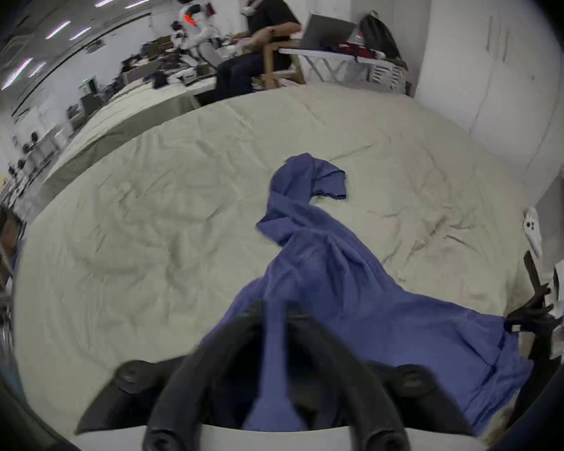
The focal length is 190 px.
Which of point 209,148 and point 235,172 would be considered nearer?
point 235,172

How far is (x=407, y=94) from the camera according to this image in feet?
3.521

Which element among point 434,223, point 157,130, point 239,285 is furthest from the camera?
point 157,130

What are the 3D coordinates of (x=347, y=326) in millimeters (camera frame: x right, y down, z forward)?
(70, 110, 177)

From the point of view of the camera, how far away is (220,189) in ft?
1.007

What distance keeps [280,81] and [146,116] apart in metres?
0.898

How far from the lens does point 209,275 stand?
222 millimetres

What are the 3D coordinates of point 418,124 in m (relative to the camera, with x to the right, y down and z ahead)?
(0.488, -0.350, 0.486)

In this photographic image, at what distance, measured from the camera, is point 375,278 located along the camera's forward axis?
197 millimetres

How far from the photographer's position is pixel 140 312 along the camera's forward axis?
0.186 meters

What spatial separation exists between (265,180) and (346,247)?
18.0cm

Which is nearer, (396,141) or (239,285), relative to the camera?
(239,285)

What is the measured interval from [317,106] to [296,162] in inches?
13.91

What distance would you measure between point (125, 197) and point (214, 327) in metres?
0.333

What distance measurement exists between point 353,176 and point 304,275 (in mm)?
216

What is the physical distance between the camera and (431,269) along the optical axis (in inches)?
8.57

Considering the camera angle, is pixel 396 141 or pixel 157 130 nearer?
pixel 396 141

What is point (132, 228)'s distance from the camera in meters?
0.262

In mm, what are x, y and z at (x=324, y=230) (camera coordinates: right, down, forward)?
(53, 6, 228)

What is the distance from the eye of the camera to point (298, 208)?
0.830 ft

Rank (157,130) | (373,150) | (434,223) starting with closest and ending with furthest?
(434,223) → (373,150) → (157,130)

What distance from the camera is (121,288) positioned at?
20.1 centimetres

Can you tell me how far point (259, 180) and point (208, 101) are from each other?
1.779 metres
